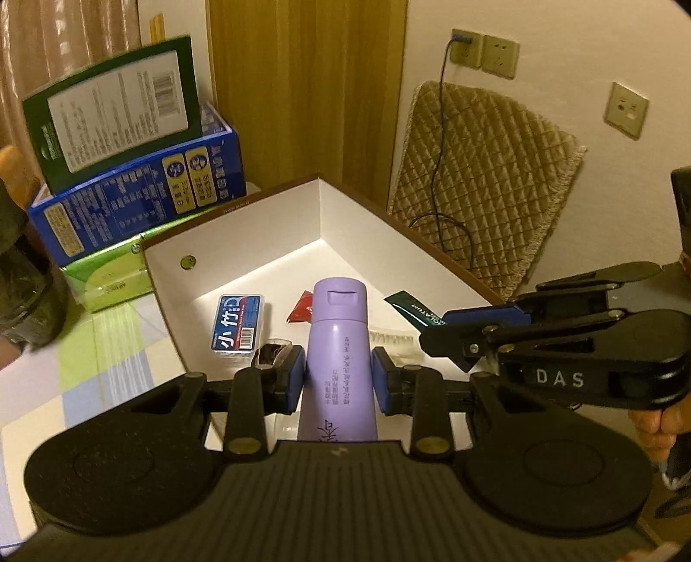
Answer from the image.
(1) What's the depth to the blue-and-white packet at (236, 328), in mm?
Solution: approximately 335 mm
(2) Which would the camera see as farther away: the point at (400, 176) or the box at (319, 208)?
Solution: the point at (400, 176)
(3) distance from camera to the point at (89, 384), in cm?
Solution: approximately 30 cm
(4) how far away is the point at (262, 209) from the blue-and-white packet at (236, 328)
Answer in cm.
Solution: approximately 15 cm
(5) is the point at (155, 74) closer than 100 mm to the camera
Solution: no
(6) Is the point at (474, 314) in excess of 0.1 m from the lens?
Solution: yes
